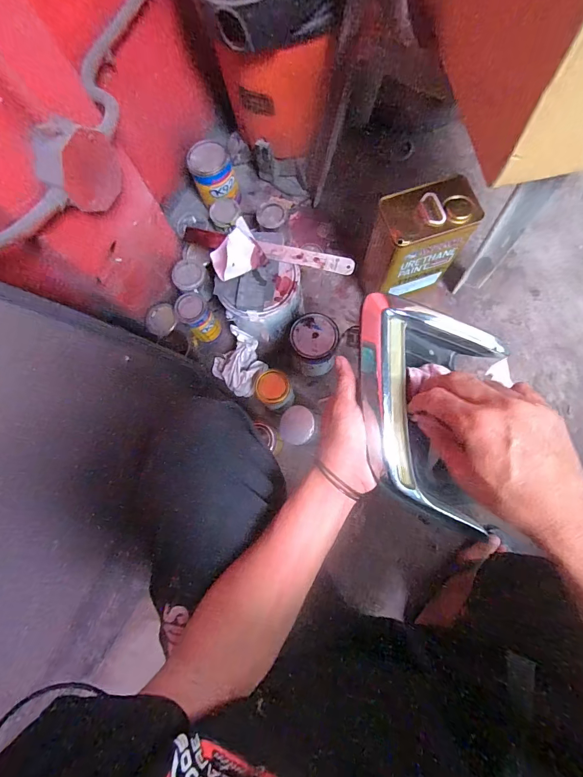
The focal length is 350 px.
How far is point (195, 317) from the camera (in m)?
0.763
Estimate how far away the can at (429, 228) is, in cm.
71.6
